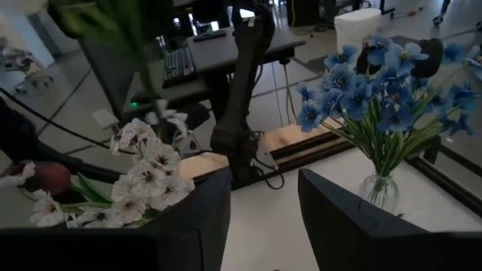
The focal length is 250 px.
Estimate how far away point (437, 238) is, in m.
0.040
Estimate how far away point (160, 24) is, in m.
0.258
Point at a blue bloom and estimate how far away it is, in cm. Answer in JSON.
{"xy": [345, 57], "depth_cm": 26.7}
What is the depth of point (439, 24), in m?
3.434
